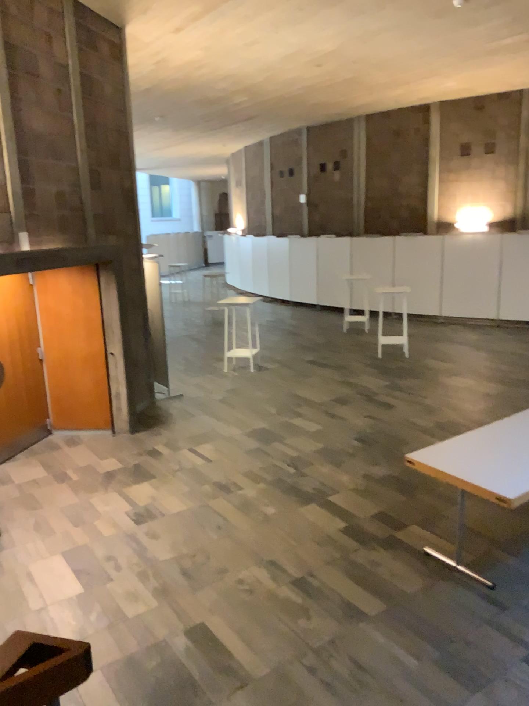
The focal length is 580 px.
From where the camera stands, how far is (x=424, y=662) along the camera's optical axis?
325 cm

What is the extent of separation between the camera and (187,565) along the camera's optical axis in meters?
4.24

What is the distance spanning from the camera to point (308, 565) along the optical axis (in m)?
4.18

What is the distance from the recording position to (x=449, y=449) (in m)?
4.32

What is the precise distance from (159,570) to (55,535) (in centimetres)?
107

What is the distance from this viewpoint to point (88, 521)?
16.0ft

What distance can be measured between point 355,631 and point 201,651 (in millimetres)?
925

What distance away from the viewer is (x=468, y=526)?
458 cm

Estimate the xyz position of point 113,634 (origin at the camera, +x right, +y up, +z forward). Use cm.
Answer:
(-92, -177, 356)

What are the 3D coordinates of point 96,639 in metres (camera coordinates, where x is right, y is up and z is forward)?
(-1.01, -1.77, 3.51)

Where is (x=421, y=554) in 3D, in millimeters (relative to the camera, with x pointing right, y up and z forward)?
(1153, -1522, 4246)

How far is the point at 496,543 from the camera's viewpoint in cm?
435

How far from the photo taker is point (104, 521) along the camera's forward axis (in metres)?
4.86

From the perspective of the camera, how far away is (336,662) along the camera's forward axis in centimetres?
327
